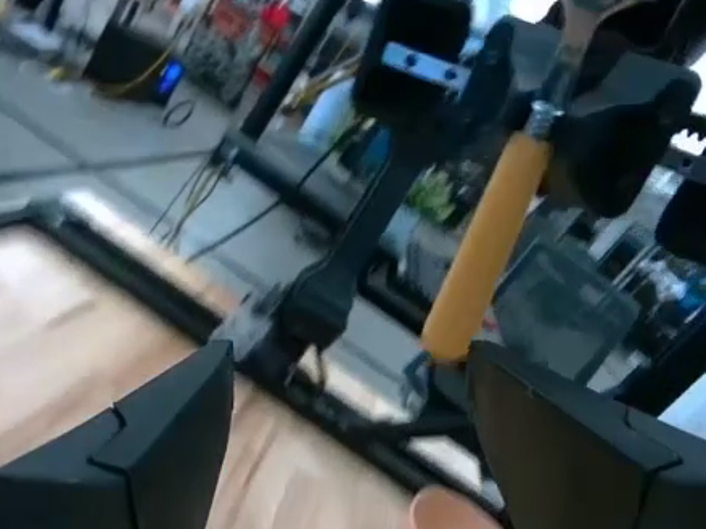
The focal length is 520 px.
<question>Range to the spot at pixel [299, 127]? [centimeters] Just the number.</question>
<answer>138.0</answer>
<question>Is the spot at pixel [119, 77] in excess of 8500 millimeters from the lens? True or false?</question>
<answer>False</answer>
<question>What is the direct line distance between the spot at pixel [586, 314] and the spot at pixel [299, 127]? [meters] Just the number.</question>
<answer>1.339</answer>
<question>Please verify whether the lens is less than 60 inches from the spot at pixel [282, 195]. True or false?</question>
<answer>True</answer>
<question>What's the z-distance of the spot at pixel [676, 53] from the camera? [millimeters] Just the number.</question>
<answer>226</answer>
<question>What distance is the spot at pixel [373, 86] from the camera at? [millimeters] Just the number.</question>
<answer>252</answer>
